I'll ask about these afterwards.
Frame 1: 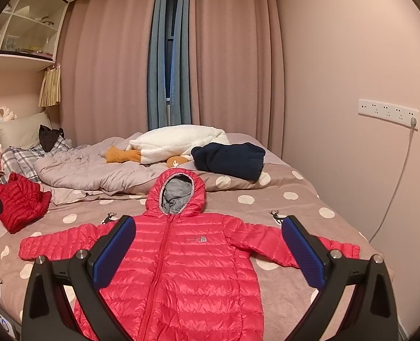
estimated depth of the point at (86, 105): 121.0 centimeters.
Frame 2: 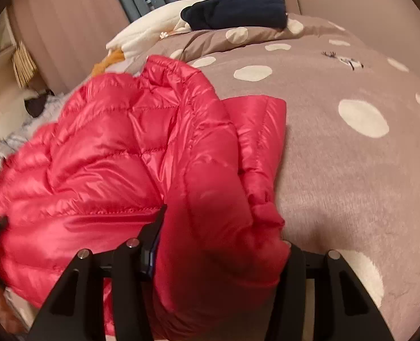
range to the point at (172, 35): 39.2 centimeters.
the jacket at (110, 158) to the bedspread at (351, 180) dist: 20.5 centimeters.
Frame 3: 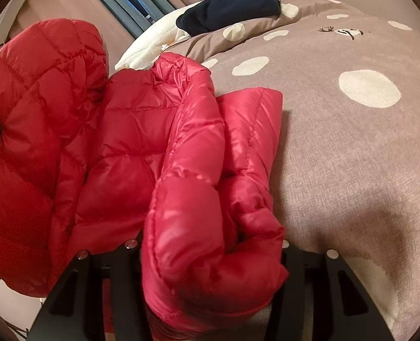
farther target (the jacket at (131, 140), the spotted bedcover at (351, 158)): The jacket.
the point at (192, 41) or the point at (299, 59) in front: The point at (299, 59).
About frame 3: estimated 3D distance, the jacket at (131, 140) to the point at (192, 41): 42.2 centimeters.
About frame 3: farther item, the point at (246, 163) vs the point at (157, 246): The point at (246, 163).
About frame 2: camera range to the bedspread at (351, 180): 10.1 centimeters.
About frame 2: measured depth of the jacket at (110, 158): 14.1 centimeters.
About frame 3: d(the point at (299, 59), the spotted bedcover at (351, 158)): 16.4 centimeters.
